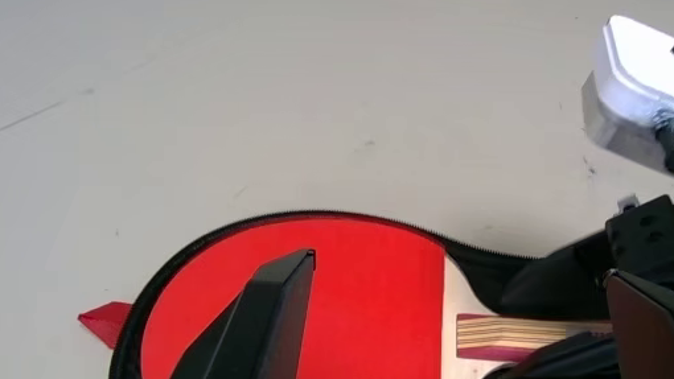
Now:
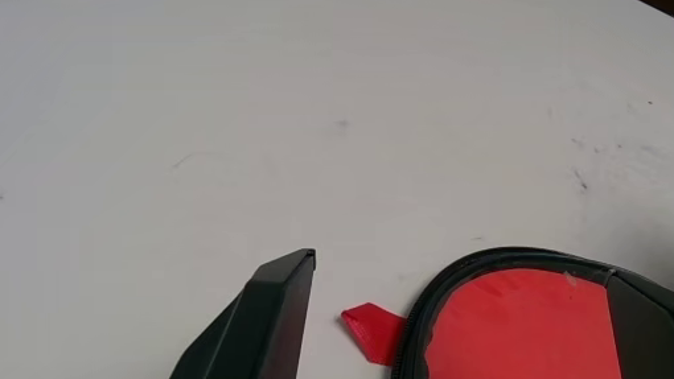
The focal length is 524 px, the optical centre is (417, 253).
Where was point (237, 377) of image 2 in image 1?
on the gripper
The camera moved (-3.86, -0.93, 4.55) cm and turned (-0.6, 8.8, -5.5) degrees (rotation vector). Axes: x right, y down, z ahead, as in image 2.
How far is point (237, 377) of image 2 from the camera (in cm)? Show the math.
Same point in image 1: it moves with the camera, so can't triangulate
Depth ≈ 8.0 cm
